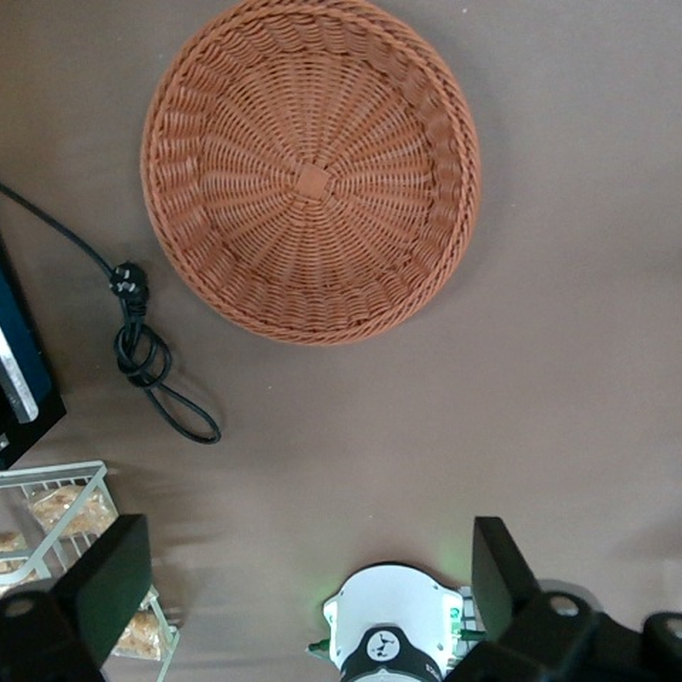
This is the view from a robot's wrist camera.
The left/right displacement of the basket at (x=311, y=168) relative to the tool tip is twenty-six millimetres left.
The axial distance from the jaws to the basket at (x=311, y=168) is three hundred seventy millimetres.
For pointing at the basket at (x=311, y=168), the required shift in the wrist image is up.
